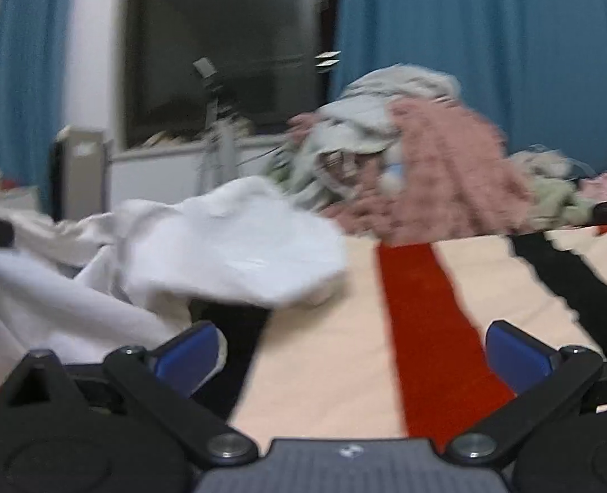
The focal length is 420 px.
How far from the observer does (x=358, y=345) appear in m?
0.384

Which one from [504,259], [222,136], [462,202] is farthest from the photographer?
[222,136]

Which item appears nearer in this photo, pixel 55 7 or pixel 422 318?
pixel 422 318

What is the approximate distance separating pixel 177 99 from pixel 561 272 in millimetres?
1796

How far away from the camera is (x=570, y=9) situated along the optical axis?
1.436 m

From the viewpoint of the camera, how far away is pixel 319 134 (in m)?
1.287

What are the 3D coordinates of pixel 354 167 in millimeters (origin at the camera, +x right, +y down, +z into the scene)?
(151, -237, 1226)

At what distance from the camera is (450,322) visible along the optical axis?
0.422 metres

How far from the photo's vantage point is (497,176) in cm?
112.0

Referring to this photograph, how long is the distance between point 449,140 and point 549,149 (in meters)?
0.854

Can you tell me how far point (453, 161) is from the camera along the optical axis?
1.100 m

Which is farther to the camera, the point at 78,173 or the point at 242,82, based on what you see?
the point at 242,82

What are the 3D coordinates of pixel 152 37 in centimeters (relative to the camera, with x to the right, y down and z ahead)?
(-77.0, -100.0, 176.5)

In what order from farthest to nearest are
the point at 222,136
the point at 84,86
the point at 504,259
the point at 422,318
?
the point at 84,86 → the point at 222,136 → the point at 504,259 → the point at 422,318

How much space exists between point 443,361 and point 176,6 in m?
2.019

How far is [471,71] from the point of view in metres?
1.578

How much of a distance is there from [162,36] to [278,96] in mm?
675

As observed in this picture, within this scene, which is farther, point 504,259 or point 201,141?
point 201,141

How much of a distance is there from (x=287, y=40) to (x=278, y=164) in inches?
27.42

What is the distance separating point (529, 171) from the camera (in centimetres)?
137.4

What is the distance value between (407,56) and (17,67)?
1.855 m

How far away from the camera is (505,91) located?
1.576 metres

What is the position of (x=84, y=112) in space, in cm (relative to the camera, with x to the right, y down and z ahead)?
(-107.4, -62.0, 174.3)
